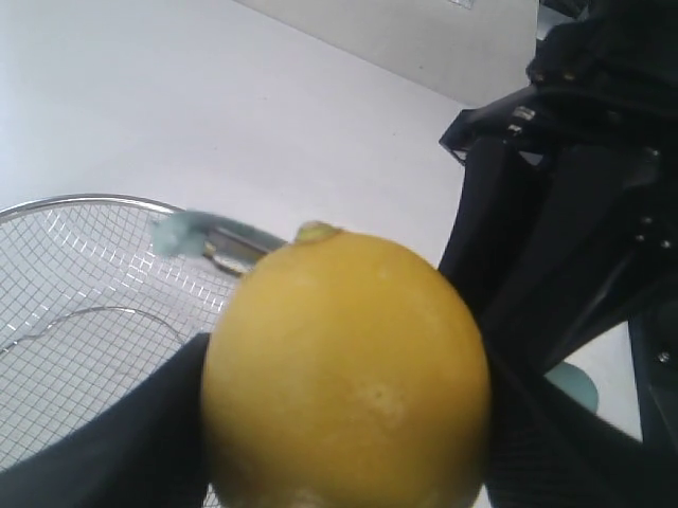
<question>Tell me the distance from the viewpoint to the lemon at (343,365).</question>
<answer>Depth: 3.3 in.</answer>
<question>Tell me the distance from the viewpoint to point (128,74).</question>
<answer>Depth: 21.0 in.</answer>
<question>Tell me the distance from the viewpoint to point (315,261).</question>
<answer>Depth: 3.7 in.</answer>
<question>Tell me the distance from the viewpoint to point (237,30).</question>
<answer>Depth: 25.7 in.</answer>
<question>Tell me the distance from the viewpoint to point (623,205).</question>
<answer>Depth: 5.0 in.</answer>
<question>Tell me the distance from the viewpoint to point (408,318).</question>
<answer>Depth: 3.5 in.</answer>
